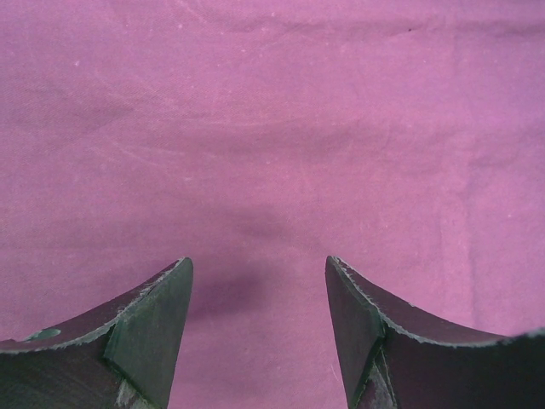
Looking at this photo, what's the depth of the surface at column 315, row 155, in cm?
20.0 cm
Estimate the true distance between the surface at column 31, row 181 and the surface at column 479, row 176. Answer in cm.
27.4 cm
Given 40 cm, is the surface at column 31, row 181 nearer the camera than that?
yes
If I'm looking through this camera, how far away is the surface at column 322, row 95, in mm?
199 mm
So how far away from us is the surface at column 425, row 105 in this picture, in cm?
21.8 cm
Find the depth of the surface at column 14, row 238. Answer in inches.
6.3 in
